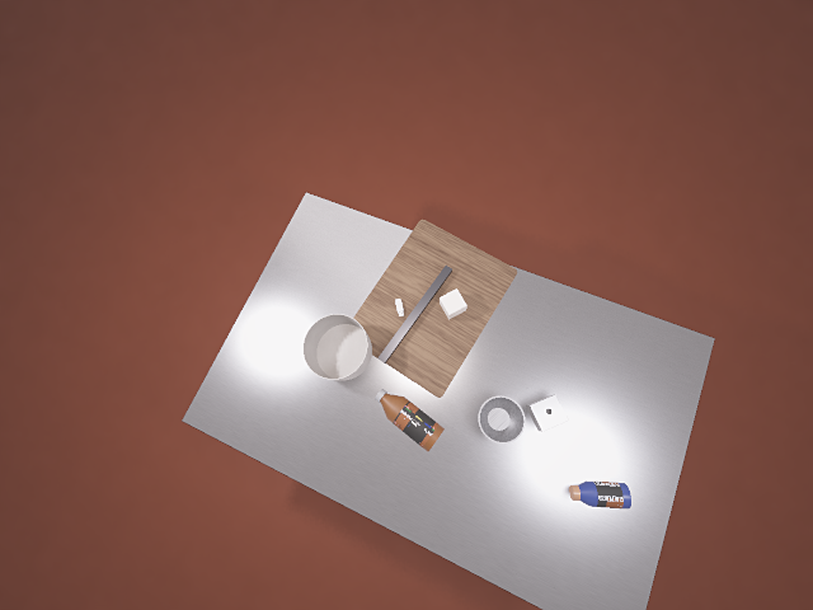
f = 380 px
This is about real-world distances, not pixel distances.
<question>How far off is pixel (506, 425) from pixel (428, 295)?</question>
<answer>13.8 inches</answer>
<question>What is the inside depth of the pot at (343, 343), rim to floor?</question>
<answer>3.3 inches</answer>
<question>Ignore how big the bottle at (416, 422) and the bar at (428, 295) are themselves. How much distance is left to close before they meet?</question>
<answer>2.4 inches</answer>
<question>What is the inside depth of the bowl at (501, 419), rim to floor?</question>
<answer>1.8 inches</answer>
